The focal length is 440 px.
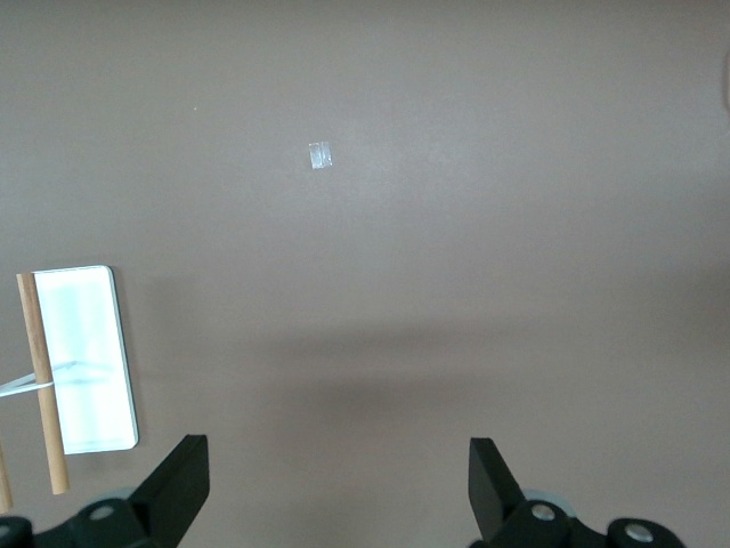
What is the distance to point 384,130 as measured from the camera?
0.532 m

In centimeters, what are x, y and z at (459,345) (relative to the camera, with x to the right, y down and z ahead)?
(11.3, 8.3, 55.4)

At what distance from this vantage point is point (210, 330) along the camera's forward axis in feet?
1.843

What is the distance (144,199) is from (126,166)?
4.6 cm

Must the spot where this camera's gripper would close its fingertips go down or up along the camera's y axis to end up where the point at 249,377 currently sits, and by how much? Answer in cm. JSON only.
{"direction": "down", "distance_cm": 6.4}

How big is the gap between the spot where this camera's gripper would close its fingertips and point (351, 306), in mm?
390

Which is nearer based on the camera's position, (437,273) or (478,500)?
(478,500)

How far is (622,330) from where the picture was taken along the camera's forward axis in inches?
21.49

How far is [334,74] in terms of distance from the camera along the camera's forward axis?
527mm

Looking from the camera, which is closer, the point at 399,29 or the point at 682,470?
the point at 399,29

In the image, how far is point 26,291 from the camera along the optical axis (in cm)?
45.7

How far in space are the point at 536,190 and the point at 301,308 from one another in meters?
0.322

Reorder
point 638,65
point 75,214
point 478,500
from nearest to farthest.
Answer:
point 478,500 → point 638,65 → point 75,214

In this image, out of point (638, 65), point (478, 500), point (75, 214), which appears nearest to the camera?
point (478, 500)

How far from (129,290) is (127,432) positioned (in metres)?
0.186

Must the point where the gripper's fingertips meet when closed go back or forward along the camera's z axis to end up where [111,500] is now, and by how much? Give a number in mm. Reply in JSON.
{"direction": "back", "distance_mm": 56}

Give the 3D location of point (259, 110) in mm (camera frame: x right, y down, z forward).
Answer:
(-132, -204, 534)

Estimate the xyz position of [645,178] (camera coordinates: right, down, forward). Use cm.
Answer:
(33.3, -12.1, 52.8)

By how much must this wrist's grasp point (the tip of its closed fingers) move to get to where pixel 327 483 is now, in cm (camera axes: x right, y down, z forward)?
(-4.3, 20.5, 41.2)

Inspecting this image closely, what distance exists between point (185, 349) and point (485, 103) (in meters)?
0.482

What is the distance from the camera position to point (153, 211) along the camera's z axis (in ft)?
1.803

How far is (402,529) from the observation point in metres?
0.579

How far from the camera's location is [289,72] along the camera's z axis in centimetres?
52.8

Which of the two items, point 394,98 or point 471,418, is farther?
point 471,418

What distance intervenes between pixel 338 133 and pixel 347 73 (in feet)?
0.231

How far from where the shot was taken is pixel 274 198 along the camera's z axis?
1.783 feet

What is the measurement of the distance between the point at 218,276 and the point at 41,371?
209 mm
